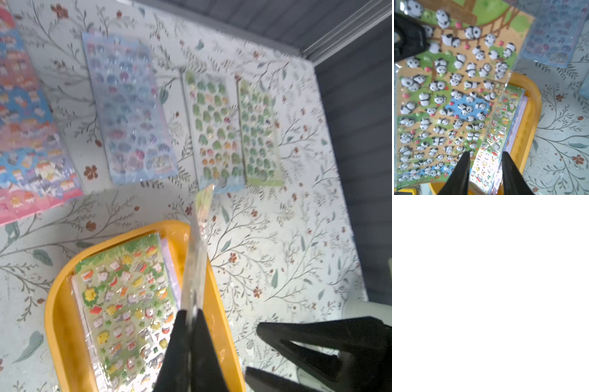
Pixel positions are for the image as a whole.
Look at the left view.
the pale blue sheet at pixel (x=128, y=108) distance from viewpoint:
0.301m
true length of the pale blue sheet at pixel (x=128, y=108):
0.196m
